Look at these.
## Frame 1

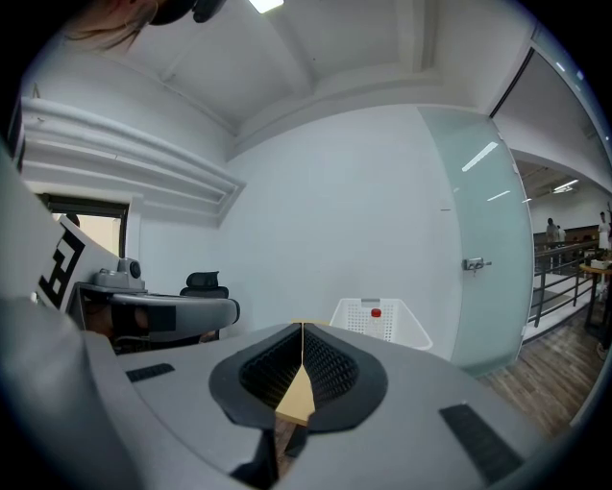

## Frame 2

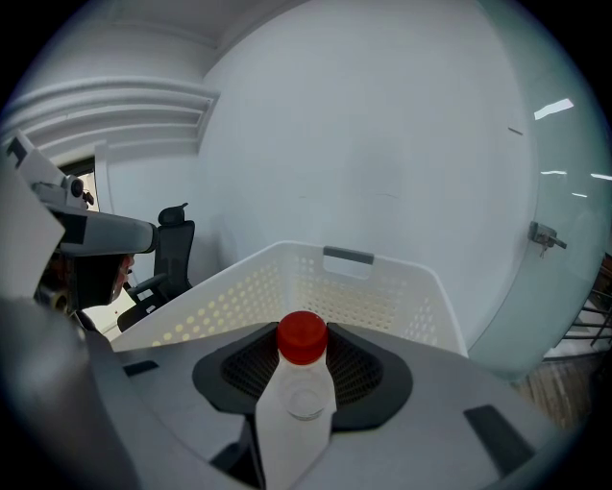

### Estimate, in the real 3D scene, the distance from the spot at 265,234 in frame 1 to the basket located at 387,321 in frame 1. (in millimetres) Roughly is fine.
1252

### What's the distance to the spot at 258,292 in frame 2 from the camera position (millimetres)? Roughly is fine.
232

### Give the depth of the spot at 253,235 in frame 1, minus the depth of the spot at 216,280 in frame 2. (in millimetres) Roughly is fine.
1329

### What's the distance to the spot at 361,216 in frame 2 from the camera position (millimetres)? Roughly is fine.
677

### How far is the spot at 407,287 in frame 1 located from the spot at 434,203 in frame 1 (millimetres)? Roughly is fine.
682

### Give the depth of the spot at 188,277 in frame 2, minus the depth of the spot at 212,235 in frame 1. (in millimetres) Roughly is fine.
-269

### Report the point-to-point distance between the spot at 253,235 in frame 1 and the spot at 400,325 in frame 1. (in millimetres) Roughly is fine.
1449

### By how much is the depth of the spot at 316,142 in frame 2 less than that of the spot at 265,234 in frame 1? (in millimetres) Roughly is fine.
775

